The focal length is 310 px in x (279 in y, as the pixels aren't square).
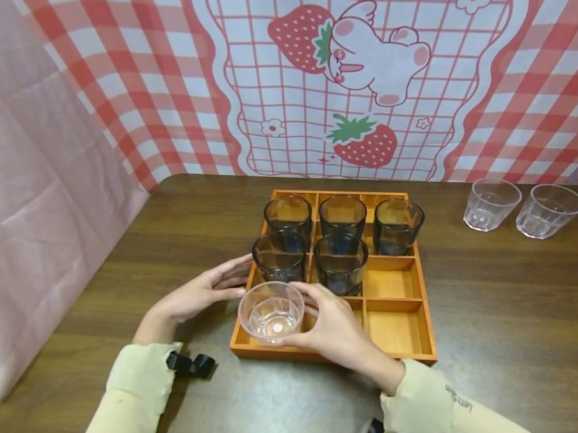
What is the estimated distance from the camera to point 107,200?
0.605 m

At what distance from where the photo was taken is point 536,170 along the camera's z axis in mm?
609

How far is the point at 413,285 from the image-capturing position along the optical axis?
0.502 m

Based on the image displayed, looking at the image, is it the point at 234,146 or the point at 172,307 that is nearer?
the point at 172,307

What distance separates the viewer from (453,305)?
47.5 centimetres

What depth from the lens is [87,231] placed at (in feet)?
1.834

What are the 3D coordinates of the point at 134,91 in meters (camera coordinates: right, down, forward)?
(-0.278, -0.253, 0.600)

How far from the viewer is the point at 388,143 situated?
0.607 m

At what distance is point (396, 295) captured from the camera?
49.5cm

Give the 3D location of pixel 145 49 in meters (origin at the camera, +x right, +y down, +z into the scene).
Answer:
(-0.232, -0.303, 0.536)

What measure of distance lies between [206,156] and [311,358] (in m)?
0.516

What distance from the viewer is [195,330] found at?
0.492m

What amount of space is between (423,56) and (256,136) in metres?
0.350

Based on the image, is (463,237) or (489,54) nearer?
(489,54)

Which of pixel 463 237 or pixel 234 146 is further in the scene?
pixel 234 146

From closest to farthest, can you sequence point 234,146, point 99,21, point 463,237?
point 99,21 → point 463,237 → point 234,146

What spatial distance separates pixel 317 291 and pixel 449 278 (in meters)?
0.266

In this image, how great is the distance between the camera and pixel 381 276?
1.718 ft

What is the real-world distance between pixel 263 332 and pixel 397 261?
0.246m

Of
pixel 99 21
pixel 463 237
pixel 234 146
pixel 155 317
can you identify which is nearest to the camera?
pixel 155 317

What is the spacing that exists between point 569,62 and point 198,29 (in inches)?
22.80

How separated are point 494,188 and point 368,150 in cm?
26.6

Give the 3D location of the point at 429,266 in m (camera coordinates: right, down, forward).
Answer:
(0.251, 0.099, 0.532)
